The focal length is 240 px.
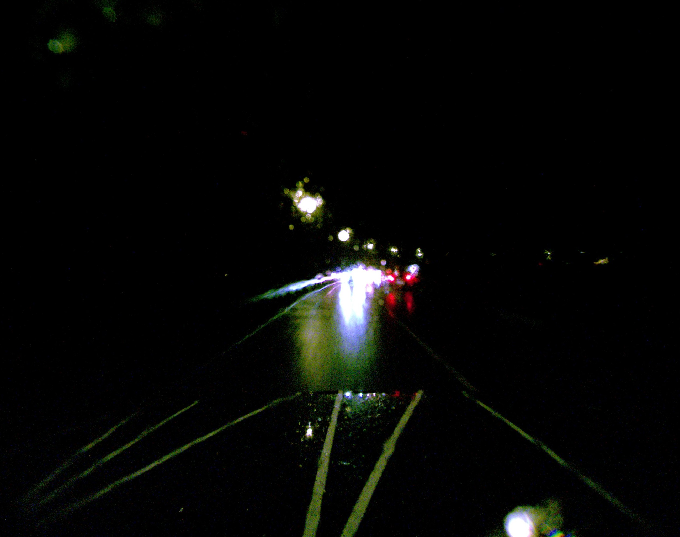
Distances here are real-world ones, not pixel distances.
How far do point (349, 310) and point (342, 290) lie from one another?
8790 mm

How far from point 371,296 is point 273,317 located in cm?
681

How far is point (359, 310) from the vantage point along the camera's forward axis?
945cm

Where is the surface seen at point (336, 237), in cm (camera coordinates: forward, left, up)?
(4353, 91, 610)

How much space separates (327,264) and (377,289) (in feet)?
133

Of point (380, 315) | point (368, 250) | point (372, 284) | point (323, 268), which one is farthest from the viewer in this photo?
point (368, 250)

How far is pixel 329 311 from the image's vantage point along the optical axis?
9.45 metres

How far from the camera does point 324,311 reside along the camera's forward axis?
9494mm

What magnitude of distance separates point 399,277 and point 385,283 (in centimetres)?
96

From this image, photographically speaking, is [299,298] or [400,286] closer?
[299,298]

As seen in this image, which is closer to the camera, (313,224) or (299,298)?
(299,298)

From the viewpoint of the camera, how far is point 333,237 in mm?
50455

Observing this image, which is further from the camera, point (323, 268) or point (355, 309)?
point (323, 268)

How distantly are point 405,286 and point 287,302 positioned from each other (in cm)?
800

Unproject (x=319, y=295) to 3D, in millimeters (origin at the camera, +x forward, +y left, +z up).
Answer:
(15543, 1402, -1557)

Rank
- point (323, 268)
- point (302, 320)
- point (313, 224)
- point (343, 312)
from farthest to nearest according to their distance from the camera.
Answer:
point (323, 268) > point (313, 224) > point (343, 312) > point (302, 320)

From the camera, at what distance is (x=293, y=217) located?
1765cm

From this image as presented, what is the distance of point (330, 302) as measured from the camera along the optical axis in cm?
1200

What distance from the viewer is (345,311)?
9.37 meters

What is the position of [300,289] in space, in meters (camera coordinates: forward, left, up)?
(16.16, 2.76, -1.26)

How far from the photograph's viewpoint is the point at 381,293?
15.9 metres

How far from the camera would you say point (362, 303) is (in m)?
11.2

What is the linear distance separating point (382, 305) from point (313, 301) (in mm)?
3722
